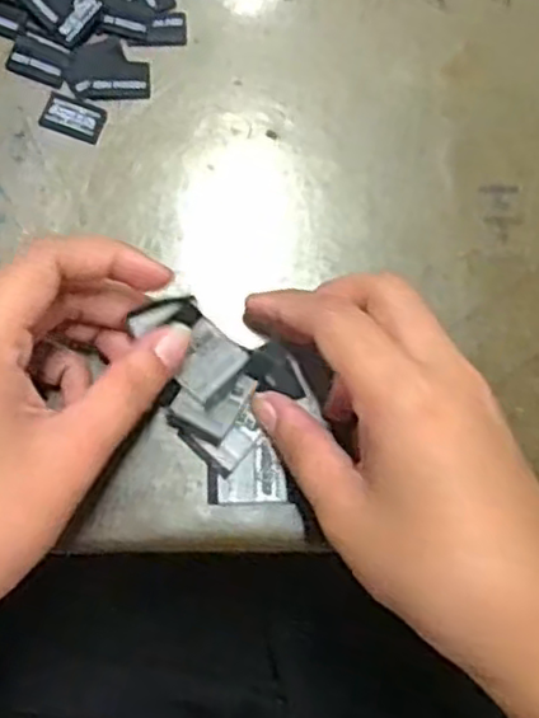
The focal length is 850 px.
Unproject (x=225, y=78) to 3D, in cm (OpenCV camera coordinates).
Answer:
(-1.8, -11.3, 33.4)

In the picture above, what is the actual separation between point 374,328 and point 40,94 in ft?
0.548

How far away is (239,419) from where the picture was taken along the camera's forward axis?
316mm

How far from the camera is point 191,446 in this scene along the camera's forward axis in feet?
1.028

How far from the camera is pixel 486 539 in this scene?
0.797ft

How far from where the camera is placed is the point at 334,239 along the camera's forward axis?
1.097ft

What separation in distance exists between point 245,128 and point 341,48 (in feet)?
0.179

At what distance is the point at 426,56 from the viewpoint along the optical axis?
1.133 feet

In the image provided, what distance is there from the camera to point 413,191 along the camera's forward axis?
0.337 m

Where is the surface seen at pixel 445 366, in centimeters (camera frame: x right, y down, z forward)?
(5.4, 0.2, 26.4)

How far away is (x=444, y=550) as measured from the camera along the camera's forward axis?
246mm

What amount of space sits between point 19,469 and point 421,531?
0.377 ft

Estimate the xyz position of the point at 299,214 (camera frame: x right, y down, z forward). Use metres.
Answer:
(0.012, -0.058, 0.335)

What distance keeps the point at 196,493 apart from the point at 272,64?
0.566 ft

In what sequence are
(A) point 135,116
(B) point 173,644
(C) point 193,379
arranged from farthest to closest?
(B) point 173,644 > (A) point 135,116 > (C) point 193,379

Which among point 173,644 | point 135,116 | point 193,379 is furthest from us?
point 173,644

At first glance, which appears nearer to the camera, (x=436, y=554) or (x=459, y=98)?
(x=436, y=554)

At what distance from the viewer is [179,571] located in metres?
0.437

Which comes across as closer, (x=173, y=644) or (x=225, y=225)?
(x=225, y=225)

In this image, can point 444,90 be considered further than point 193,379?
Yes

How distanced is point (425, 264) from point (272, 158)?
0.073m

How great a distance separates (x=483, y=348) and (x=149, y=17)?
0.188 m

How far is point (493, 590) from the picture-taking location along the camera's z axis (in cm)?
24.3
